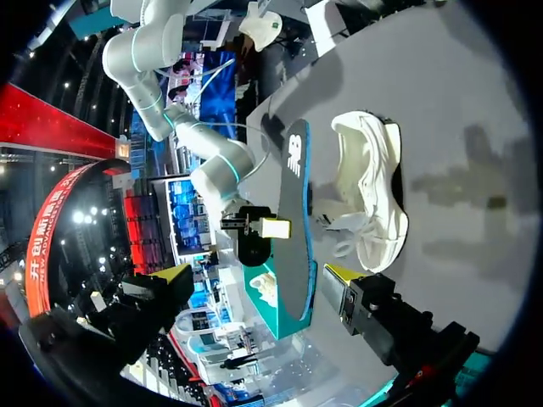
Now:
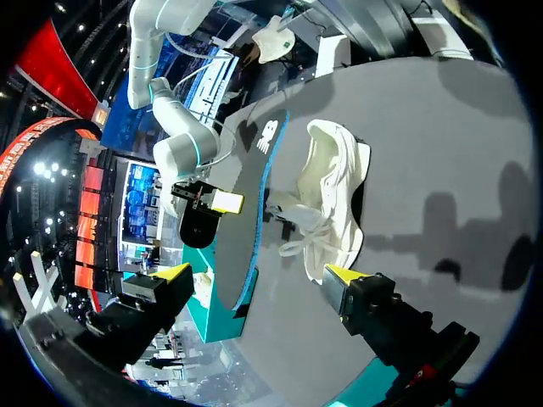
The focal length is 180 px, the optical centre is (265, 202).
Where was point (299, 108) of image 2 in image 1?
[315, 94]
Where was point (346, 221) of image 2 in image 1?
[389, 212]
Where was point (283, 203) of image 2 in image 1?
[328, 211]
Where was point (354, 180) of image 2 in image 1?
[389, 166]
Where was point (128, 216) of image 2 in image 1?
[179, 231]
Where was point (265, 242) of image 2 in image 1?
[317, 237]
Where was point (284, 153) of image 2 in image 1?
[315, 145]
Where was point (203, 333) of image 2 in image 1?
[275, 332]
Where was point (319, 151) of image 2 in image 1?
[349, 145]
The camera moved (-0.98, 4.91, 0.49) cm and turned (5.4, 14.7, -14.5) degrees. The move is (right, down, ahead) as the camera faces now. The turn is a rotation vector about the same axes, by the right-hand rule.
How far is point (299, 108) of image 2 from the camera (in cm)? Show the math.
Match in image 1: (315, 94)
Lens distortion: too large to triangulate
Depth by eye ≈ 47.6 cm
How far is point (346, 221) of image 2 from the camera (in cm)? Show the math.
Match in image 1: (389, 212)
Lens distortion: too large to triangulate
Depth by eye ≈ 26.3 cm
